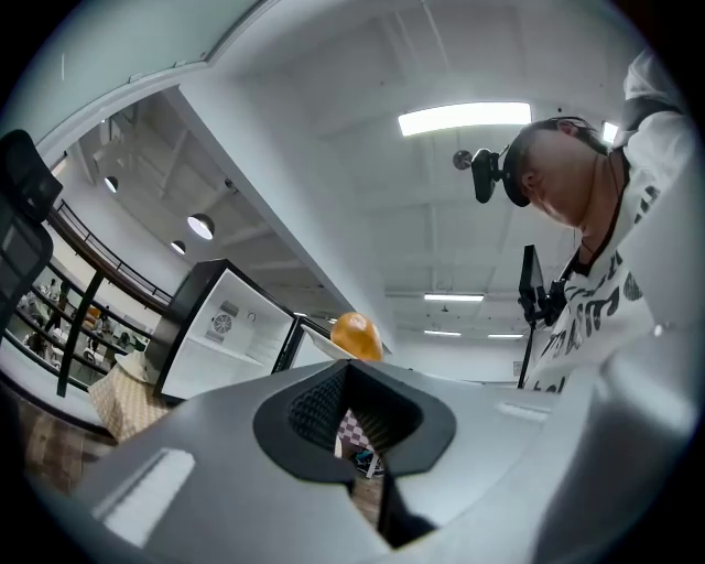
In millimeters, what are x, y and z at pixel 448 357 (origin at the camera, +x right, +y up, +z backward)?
(3624, -2868, -5348)

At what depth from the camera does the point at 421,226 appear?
2913 mm

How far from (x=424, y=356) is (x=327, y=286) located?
5.302 m

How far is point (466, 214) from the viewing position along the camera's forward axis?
241.1 centimetres

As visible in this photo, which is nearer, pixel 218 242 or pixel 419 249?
pixel 419 249

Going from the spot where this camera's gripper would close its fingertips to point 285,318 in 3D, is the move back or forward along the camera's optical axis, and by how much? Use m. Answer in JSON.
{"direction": "forward", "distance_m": 0.599}

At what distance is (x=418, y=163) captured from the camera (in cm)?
202.6

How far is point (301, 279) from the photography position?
483.4 centimetres

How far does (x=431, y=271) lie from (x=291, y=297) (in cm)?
475.8

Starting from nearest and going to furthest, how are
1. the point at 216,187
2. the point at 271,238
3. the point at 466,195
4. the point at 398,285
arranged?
1. the point at 466,195
2. the point at 216,187
3. the point at 271,238
4. the point at 398,285

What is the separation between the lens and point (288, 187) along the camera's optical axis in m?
1.595

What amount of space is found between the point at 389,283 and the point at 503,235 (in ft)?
9.887

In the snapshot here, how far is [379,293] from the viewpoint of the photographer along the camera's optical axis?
4425 mm

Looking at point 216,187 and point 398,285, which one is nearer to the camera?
point 216,187

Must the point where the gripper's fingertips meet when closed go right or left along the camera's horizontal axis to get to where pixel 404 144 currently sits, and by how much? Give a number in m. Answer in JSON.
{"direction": "right", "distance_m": 0.727}

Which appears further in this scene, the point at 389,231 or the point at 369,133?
the point at 389,231

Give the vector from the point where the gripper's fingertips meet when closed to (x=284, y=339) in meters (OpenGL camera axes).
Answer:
(-0.293, -0.202, -0.553)

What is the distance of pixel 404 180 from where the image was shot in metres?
2.296

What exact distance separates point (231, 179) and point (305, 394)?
182.4 centimetres

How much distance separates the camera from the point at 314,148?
1888mm

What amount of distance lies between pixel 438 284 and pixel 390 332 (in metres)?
2.641

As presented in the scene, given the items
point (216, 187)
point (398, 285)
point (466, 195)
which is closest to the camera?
point (466, 195)

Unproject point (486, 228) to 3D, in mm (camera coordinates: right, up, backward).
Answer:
(2459, 948, -2474)

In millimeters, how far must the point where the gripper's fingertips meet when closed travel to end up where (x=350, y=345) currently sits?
87

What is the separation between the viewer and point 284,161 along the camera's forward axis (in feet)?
4.968

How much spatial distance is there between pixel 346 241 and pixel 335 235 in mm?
342

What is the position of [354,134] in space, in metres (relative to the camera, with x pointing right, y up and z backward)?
(0.040, 2.046, -1.897)
